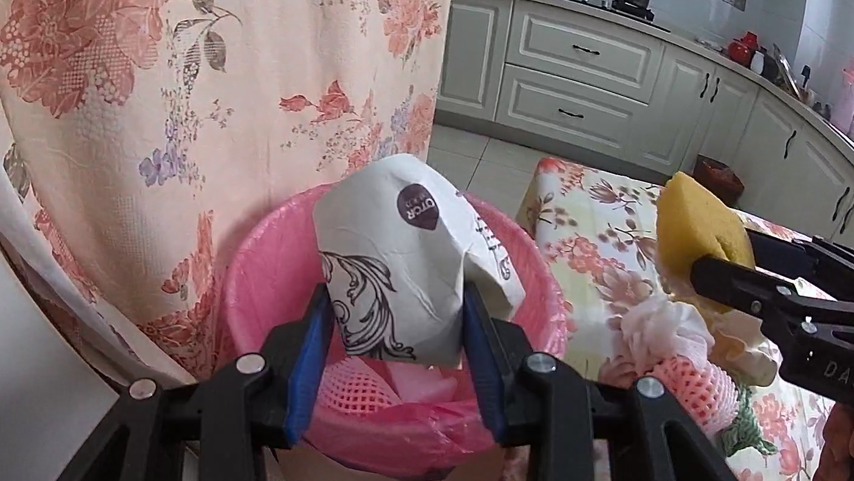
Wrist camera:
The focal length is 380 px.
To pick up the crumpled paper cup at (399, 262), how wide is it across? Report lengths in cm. 5 cm
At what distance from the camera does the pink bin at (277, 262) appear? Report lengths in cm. 31 cm
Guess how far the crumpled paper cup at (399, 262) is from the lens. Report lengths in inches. 4 in
